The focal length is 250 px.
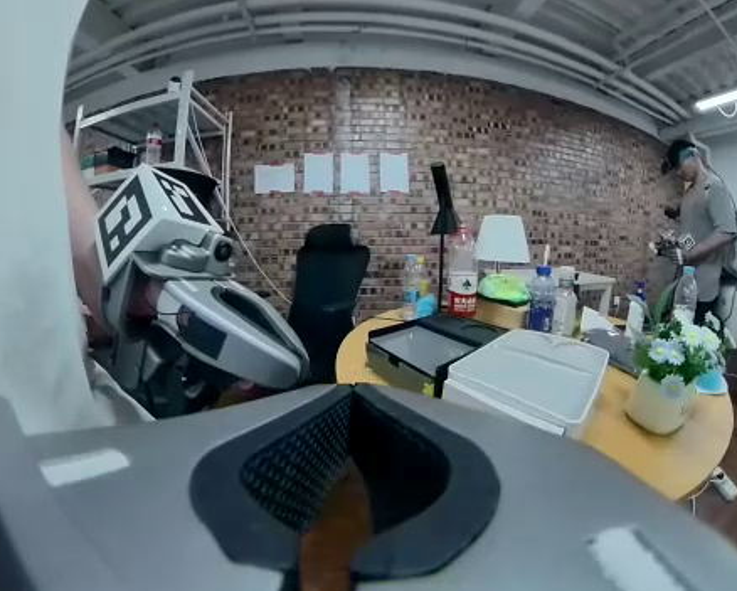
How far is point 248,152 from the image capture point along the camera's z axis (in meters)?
1.619

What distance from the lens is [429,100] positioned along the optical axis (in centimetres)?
164.1

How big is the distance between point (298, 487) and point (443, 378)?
1.197 feet

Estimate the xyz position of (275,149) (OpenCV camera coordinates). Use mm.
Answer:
(-698, -1089, 1634)

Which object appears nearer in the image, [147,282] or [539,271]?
[147,282]

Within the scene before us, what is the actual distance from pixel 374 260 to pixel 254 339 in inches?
69.37

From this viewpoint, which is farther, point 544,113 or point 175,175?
point 544,113

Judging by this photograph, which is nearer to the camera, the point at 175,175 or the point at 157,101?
the point at 175,175

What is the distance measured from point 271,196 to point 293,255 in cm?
47.6

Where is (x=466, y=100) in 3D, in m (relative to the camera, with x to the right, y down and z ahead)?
(0.838, -1.569, 1.661)

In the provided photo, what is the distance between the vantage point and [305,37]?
1364mm

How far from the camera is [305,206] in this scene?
174.8cm

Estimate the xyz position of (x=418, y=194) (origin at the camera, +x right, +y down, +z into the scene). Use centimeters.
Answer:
(38.1, -75.2, 179.9)

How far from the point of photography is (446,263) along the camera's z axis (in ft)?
6.199

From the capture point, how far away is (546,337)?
1.519 ft

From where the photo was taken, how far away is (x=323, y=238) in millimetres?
1507

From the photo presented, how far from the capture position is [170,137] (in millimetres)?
1466

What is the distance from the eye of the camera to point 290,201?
5.678ft

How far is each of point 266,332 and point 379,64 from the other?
7.412 feet

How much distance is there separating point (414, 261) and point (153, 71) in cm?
279.0

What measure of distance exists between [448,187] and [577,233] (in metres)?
2.123

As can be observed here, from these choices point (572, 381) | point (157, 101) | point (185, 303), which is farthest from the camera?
point (157, 101)

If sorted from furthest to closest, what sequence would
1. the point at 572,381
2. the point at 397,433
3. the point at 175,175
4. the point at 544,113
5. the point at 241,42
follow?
the point at 544,113, the point at 241,42, the point at 175,175, the point at 572,381, the point at 397,433
